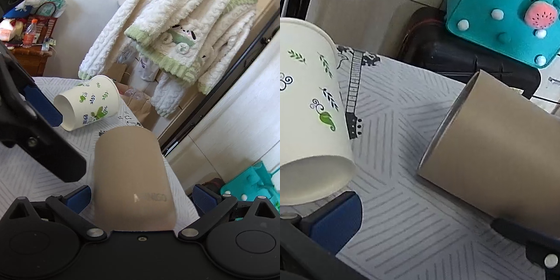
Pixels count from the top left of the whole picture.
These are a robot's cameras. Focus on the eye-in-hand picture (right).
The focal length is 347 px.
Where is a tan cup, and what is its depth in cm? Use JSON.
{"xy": [506, 152], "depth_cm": 18.1}
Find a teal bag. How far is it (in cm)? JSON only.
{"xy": [511, 23], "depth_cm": 74.2}
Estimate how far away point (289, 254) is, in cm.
6.9
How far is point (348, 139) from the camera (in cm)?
15.7
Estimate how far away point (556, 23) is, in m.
0.759
